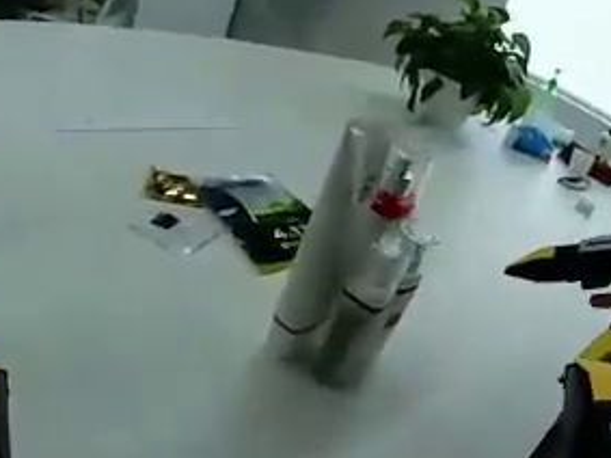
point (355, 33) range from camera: 2993 millimeters
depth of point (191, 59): 939 millimeters
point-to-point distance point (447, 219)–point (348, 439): 418 millimeters
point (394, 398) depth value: 330 millimeters
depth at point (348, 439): 288 millimeters
